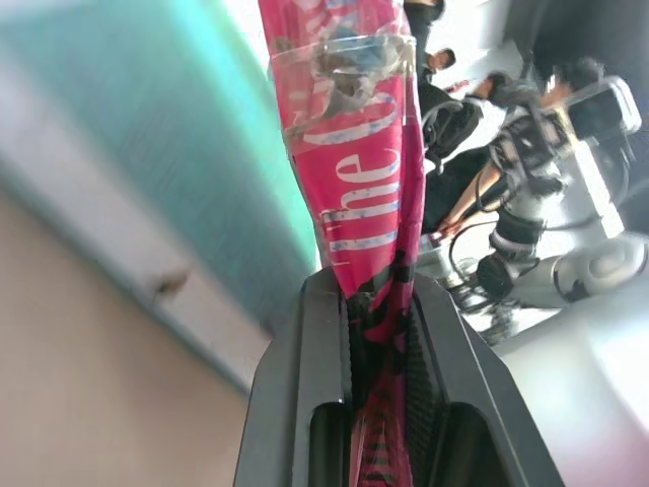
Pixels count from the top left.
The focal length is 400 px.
<question>Of the two, the spot at 33,304 and the pink cover at 366,202, which one is farther back?</question>
<answer>spot at 33,304</answer>
<question>From where the camera stands, is the spot at 130,282 or the spot at 366,195 closer?</question>
<answer>spot at 366,195</answer>
<question>Between the spot at 167,283 and the spot at 526,271, which is further from where the shot was taken?</question>
<answer>spot at 526,271</answer>
<question>Please report the distance between the lens and the spot at 389,226. I need it in cm. Roughly is fine.</question>
<answer>7</answer>
<question>How far away does the spot at 190,381 sit from the point where this was shot? I need it in cm. Roughly is fine.</question>
<answer>15</answer>
